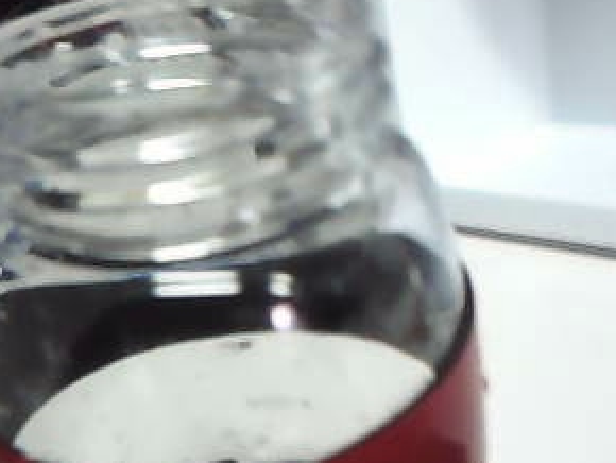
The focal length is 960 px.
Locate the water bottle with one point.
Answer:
(211, 387)

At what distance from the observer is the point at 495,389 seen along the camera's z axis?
10.30 inches

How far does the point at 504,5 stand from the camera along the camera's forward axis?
323mm

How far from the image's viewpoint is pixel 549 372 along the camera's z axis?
0.26 meters

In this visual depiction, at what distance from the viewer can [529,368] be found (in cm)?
26.6

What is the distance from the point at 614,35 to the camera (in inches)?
12.56

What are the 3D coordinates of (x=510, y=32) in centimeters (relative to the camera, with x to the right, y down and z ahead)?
(6.8, -6.6, 32.8)

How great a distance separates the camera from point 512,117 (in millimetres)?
342

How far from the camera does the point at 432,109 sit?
1.072 ft

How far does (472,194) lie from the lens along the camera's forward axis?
0.33 meters
